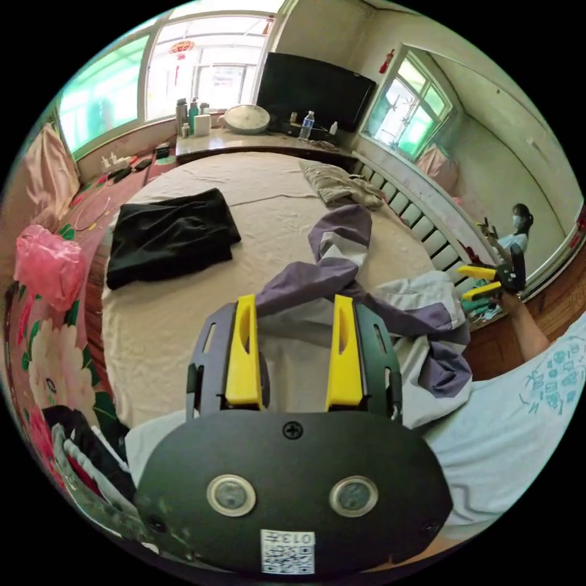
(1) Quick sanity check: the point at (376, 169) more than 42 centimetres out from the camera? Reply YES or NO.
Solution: YES.
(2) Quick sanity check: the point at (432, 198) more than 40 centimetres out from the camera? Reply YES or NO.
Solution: YES.
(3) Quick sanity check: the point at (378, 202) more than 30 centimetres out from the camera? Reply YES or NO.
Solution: YES.
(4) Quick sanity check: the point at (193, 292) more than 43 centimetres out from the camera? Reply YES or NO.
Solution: NO.
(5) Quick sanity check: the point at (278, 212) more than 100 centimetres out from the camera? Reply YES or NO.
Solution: NO.
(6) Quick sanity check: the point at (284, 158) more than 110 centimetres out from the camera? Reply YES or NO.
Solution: NO.
